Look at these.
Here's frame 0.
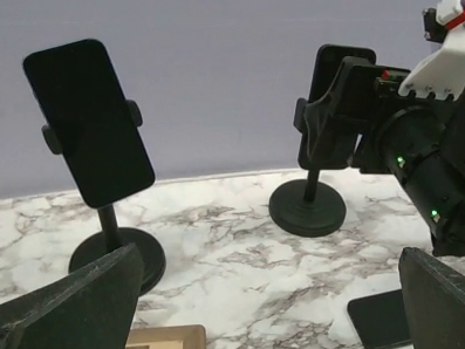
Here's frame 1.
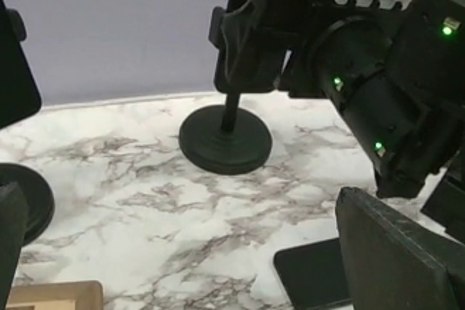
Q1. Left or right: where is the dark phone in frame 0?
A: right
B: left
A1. A

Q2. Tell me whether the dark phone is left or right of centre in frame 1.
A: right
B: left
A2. A

